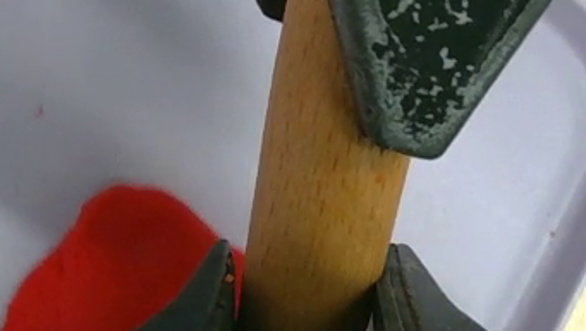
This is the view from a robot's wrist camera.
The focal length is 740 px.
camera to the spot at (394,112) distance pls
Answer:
It's 9.6 centimetres away.
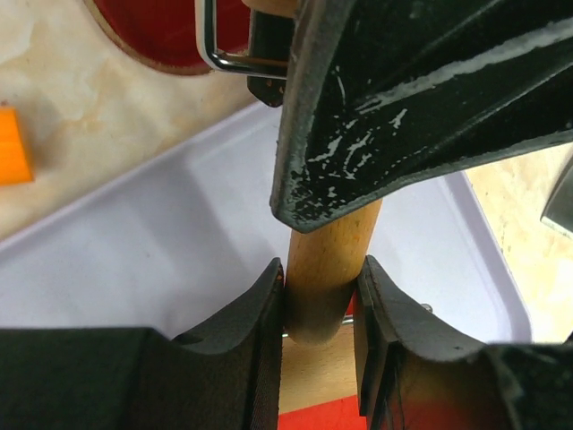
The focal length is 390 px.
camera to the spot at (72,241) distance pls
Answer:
It's 15.3 centimetres away.
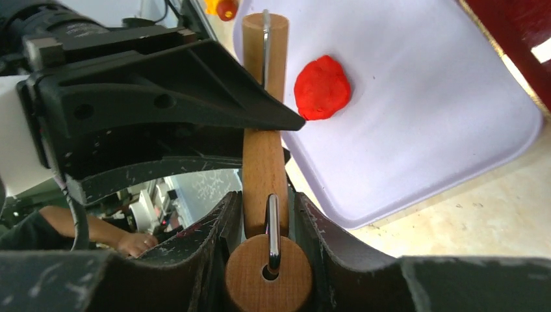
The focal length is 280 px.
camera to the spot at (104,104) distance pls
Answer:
It's 11.7 centimetres away.
